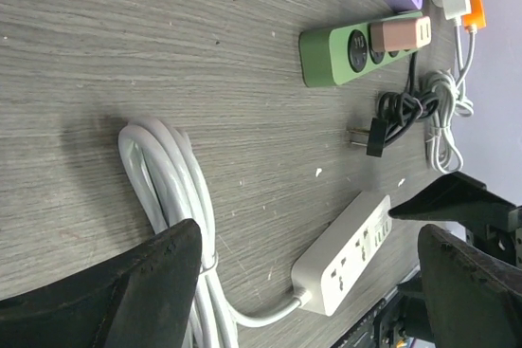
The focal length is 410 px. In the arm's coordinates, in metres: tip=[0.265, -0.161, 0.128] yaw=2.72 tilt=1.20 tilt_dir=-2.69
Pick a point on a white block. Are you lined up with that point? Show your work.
White block: at (342, 255)
Where the gripper would land if it went straight down: (139, 206)
Offset right in the image ≈ 0.198 m
Offset up in the image ≈ -0.068 m
Image right, in the arm's axes = (cos(yaw), sin(yaw)) = (cos(2.72), sin(2.72)) = (-0.912, 0.409)
Image up, in the arm's axes = (-sin(yaw), cos(yaw)) = (-0.409, -0.912)
Move = offset right · image right + offset up · image up = 0.198 · (-0.912, 0.409) + (-0.068) · (-0.409, -0.912) = (-0.153, 0.143) m
Target = tip + move = (0.265, -0.161) + (-0.153, 0.143) = (0.112, -0.018) m
Length of the move = √((-0.153)² + 0.143²) = 0.209 m
Lined up (within 0.02 m)? 0.209 ≥ 0.02, so no
